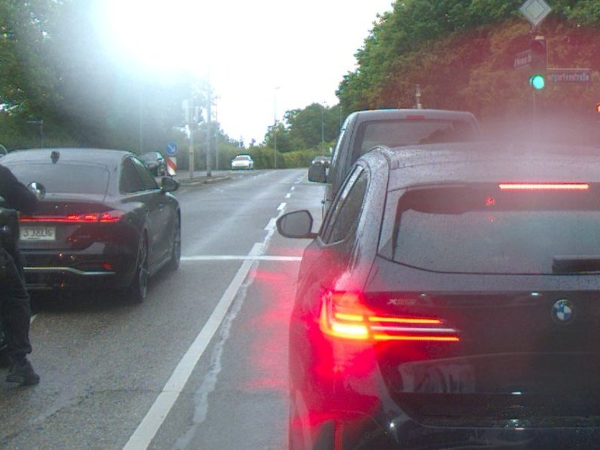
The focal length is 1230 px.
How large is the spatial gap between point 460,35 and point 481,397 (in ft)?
203

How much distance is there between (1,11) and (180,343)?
206ft

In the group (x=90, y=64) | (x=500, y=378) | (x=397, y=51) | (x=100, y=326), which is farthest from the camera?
(x=90, y=64)

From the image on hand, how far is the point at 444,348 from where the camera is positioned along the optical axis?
416cm

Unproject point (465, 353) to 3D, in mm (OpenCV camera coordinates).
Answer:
(564, 419, 4199)

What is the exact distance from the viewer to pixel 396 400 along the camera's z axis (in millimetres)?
4226

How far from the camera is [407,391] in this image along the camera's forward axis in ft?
13.7

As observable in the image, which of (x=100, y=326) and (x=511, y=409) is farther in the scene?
(x=100, y=326)

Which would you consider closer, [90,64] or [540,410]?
[540,410]

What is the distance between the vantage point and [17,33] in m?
74.3

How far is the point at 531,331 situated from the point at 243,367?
4641 mm

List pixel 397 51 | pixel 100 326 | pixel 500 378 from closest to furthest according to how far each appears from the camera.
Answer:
pixel 500 378, pixel 100 326, pixel 397 51

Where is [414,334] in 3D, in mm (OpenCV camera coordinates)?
(389, 353, 4161)

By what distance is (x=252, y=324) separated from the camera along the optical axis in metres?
10.7

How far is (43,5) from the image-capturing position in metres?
71.8

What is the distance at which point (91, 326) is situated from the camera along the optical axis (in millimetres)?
10851

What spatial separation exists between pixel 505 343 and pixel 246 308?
7635mm

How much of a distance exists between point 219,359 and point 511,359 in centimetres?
503

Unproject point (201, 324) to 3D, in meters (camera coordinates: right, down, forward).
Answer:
(-0.83, 0.81, 10.65)

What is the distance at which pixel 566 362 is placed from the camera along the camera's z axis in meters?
4.14

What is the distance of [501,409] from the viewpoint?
4173 mm

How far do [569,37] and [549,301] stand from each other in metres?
57.9

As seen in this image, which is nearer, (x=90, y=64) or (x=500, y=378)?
(x=500, y=378)
